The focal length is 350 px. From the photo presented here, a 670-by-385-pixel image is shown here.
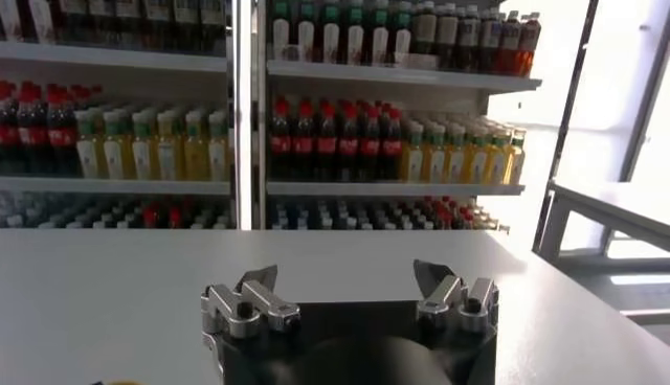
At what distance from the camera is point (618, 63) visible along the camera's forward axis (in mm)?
1838

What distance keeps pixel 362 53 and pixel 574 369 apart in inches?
38.24

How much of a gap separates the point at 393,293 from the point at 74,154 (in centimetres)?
103.7

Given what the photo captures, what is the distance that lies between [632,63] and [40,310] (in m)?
2.547

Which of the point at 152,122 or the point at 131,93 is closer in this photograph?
the point at 152,122

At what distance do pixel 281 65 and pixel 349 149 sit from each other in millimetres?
316

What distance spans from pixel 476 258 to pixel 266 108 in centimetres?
73.5

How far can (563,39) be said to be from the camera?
1.624 m

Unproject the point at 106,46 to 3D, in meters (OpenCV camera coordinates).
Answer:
(-0.638, -0.411, 0.942)

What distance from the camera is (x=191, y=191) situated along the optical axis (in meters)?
1.034

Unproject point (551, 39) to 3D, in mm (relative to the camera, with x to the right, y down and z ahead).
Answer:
(998, -740, 1618)

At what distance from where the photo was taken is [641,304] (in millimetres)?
1829

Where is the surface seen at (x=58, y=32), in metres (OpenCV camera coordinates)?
(-0.759, -0.442, 0.930)

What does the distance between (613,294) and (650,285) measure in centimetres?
33.6

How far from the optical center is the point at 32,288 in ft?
1.263

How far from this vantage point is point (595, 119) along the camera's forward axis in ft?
6.321

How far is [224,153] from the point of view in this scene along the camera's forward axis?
103.9 cm

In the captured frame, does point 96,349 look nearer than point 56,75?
Yes

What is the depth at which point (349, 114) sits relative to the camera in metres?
1.077

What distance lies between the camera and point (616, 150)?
2.007 metres

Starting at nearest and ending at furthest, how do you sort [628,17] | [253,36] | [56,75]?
[253,36]
[56,75]
[628,17]

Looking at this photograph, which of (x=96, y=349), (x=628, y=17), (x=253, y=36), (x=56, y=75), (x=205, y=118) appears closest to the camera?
(x=96, y=349)
